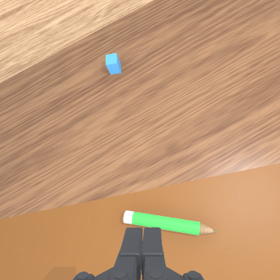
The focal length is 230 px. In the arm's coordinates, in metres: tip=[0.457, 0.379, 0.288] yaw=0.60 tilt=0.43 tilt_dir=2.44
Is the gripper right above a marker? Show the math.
Marker: pixel (166, 223)
Where the gripper would land: (167, 229)
Offset right in the image ≈ -0.002 m
Offset up in the image ≈ 0.008 m
Image right, in the arm's axes = (cos(yaw), sin(yaw)) = (cos(0.60), sin(0.60)) = (0.825, 0.565)
Image up, in the arm's axes = (-sin(yaw), cos(yaw)) = (-0.565, 0.825)
Move = offset right × image right + offset up × image up = -0.002 × (0.825, 0.565) + 0.008 × (-0.565, 0.825) = (-0.006, 0.005) m
Goal = tip + move = (0.457, 0.379) + (-0.006, 0.005) = (0.451, 0.384) m
Distance to move = √((-0.006)² + 0.005²) = 0.008 m
Lined up (within 0.02 m)? 0.008 < 0.02, so yes
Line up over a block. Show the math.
Block: pixel (113, 63)
Where the gripper would land: (167, 229)
Offset right in the image ≈ -0.092 m
Offset up in the image ≈ 0.286 m
Image right, in the arm's axes = (cos(yaw), sin(yaw)) = (cos(0.60), sin(0.60)) = (0.825, 0.565)
Image up, in the arm's axes = (-sin(yaw), cos(yaw)) = (-0.565, 0.825)
Move = offset right × image right + offset up × image up = -0.092 × (0.825, 0.565) + 0.286 × (-0.565, 0.825) = (-0.237, 0.184) m
Goal = tip + move = (0.457, 0.379) + (-0.237, 0.184) = (0.220, 0.563) m
Distance to move = √((-0.237)² + 0.184²) = 0.300 m
Lined up already (within 0.02 m)? 0.300 ≥ 0.02, so no
